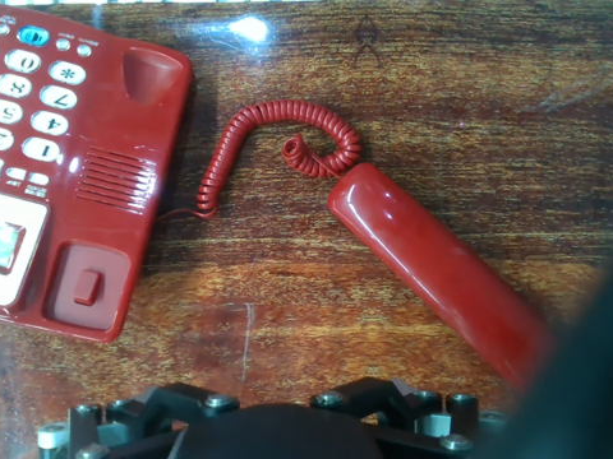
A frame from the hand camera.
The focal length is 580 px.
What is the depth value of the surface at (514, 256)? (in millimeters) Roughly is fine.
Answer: 431
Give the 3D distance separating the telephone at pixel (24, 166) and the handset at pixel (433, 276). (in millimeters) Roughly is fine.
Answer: 279
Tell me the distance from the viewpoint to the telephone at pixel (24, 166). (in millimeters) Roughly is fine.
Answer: 369
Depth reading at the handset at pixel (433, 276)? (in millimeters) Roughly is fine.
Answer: 392
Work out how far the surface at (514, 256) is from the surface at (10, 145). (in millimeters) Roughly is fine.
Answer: 358
